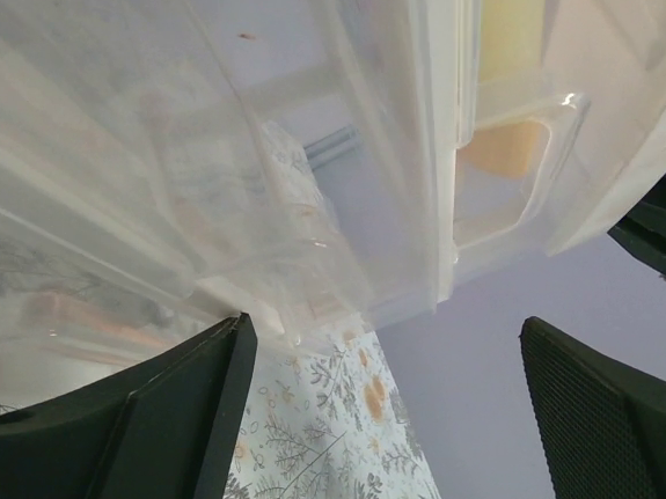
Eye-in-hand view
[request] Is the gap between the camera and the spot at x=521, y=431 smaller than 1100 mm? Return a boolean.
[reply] True
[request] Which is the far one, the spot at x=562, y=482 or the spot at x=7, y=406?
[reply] Given the spot at x=562, y=482 and the spot at x=7, y=406, the farther one from the lens is the spot at x=7, y=406.
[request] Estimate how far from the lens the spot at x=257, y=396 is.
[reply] The image puts the spot at x=257, y=396 at a depth of 323 mm.
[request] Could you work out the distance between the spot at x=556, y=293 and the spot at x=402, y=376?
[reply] The direct distance between the spot at x=556, y=293 and the spot at x=402, y=376 works out to 233 mm.
